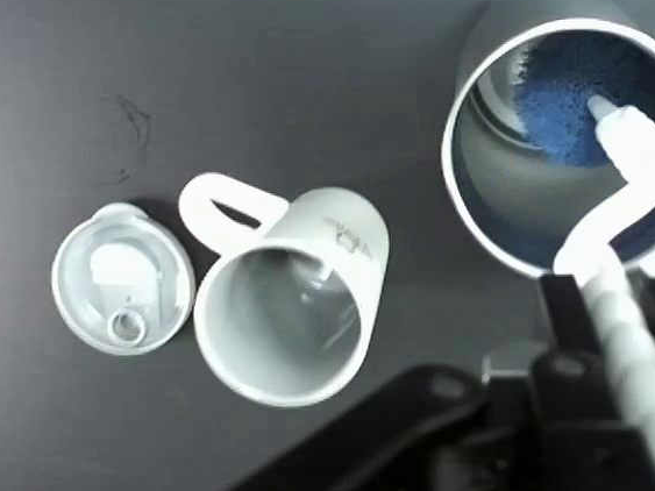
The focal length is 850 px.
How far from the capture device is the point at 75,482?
637mm

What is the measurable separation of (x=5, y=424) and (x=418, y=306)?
30.3 centimetres

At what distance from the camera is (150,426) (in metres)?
0.610

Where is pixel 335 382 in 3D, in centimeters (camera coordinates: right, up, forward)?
(0.5, -6.8, 42.8)

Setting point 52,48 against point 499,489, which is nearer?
point 499,489

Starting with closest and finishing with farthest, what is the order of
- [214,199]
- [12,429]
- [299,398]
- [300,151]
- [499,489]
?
[499,489] → [299,398] → [214,199] → [300,151] → [12,429]

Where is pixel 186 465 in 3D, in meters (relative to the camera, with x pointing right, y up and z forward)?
(-0.095, -0.153, 0.615)

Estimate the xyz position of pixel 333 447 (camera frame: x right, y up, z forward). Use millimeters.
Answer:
(1, -25, 108)

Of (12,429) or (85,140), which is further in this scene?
(12,429)

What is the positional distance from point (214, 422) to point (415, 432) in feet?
1.660

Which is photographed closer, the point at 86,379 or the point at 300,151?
the point at 300,151

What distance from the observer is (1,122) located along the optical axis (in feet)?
1.826

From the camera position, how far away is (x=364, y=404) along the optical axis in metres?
0.117

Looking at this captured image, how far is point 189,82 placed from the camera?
52.3 cm

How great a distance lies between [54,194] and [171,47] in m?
0.125

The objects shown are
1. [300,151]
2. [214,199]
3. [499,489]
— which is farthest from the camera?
[300,151]

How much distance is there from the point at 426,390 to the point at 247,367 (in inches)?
13.13

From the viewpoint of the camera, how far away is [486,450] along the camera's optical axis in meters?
0.118

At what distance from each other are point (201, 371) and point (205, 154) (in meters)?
0.149

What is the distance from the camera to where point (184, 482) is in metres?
0.620

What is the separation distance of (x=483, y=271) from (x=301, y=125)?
14.2cm

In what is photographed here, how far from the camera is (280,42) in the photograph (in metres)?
0.504

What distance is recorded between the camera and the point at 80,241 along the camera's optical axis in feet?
1.837
